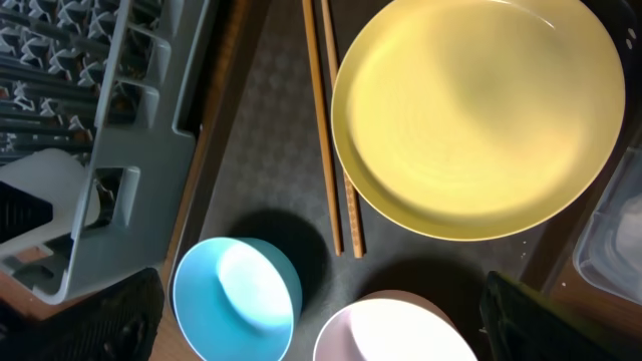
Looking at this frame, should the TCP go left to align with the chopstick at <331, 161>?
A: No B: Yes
A
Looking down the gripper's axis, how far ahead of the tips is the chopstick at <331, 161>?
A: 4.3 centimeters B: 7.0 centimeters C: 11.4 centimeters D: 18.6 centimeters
D
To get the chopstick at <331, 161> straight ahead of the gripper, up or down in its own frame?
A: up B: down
B
